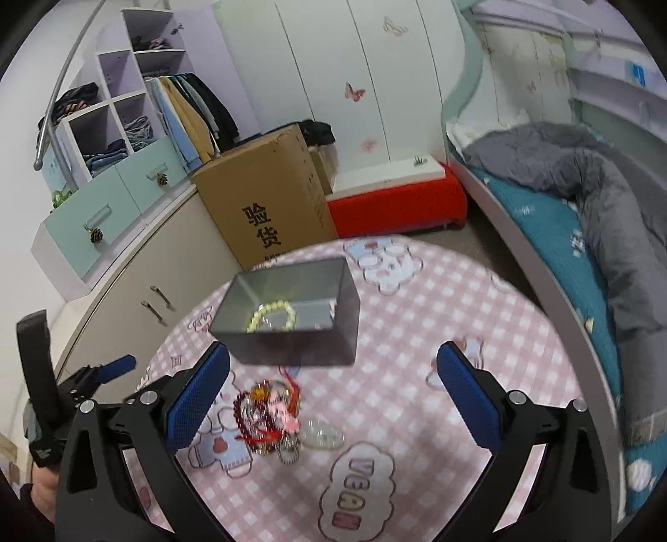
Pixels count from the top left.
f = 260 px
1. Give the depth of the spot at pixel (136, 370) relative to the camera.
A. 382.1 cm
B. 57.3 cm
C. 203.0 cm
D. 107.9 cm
B
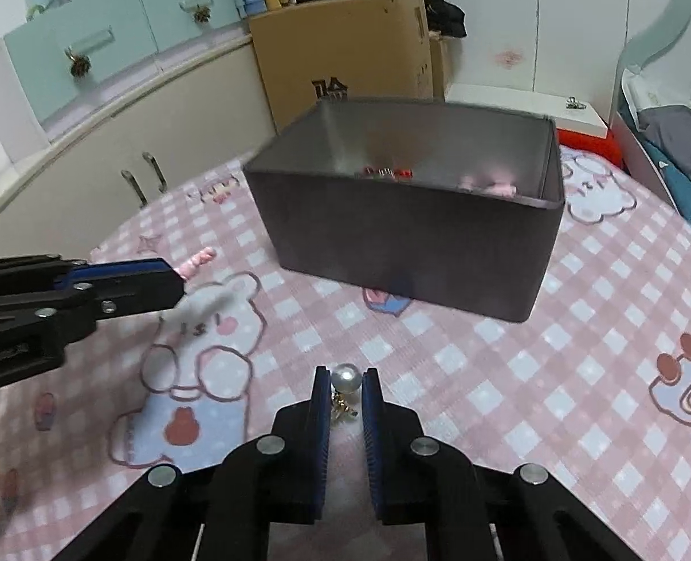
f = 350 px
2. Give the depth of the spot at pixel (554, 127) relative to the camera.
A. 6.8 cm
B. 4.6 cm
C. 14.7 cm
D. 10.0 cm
C
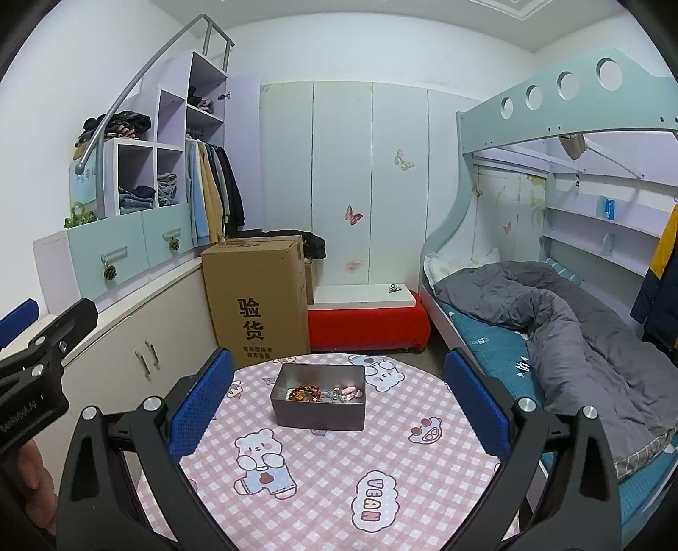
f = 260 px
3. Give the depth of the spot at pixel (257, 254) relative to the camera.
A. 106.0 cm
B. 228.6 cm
A
